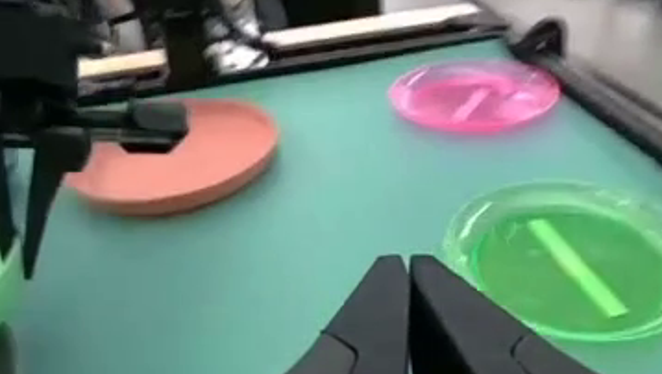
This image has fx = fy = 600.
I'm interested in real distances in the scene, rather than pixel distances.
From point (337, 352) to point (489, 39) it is 70.0 cm.
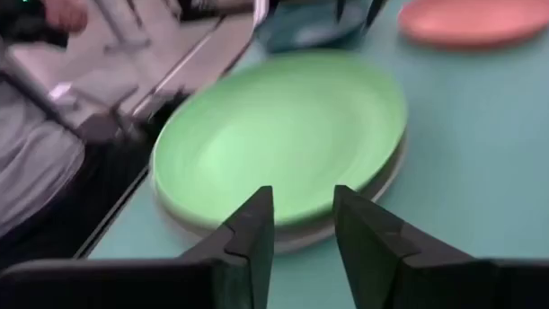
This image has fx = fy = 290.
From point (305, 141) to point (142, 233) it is 18.2 cm.
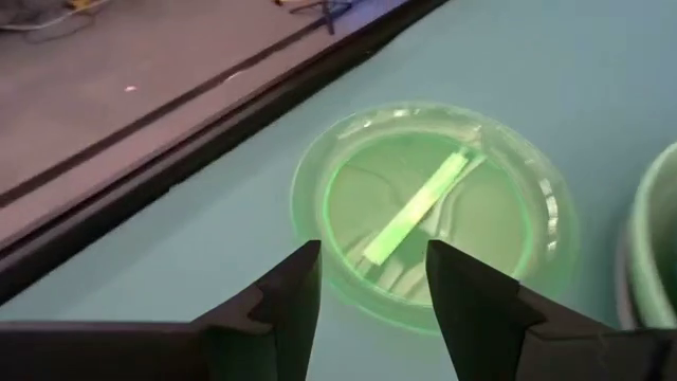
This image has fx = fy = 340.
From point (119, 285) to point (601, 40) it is 43.1 cm.
